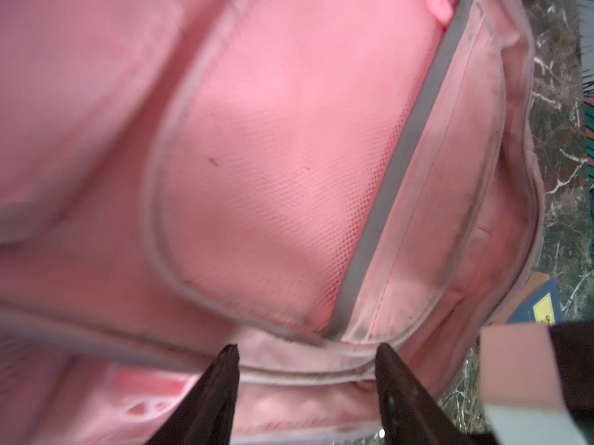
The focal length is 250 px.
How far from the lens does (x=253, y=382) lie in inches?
4.27

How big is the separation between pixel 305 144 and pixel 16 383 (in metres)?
0.12

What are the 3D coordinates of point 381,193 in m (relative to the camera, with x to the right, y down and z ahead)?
(0.041, -0.013, 0.120)

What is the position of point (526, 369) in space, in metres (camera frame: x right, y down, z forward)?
(0.064, 0.039, 0.069)

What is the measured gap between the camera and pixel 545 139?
12.79 inches

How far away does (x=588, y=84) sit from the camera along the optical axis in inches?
17.22

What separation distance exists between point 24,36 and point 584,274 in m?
0.64

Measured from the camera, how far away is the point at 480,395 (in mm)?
72

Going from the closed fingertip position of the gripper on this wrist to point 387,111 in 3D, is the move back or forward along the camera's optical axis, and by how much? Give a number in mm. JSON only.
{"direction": "forward", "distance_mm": 27}

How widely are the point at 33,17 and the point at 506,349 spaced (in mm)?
159

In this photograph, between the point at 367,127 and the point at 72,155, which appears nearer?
the point at 72,155

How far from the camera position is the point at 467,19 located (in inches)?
5.97

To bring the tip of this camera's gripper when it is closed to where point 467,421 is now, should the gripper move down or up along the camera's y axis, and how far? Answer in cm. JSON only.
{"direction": "down", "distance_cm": 13.4}

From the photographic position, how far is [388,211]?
0.12 m

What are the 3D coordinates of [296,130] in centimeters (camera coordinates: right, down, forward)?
(0.0, -3.5, 10.0)

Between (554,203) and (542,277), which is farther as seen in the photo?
(554,203)

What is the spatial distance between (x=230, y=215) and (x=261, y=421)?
3.46 inches

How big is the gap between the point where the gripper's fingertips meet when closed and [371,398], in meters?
0.07

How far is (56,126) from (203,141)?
3.7 cm

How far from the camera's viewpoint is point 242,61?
8.9 centimetres

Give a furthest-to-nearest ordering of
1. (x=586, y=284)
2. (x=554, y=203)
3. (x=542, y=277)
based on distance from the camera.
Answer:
(x=586, y=284)
(x=554, y=203)
(x=542, y=277)

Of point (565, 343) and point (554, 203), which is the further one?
point (554, 203)

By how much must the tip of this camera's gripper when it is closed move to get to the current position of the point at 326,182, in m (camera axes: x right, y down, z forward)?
(0.011, -0.065, 0.013)

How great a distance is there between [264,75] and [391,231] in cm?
8.6

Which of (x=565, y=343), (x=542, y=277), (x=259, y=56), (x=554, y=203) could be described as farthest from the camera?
(x=554, y=203)

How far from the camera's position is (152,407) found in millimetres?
98

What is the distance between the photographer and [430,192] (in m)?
0.14
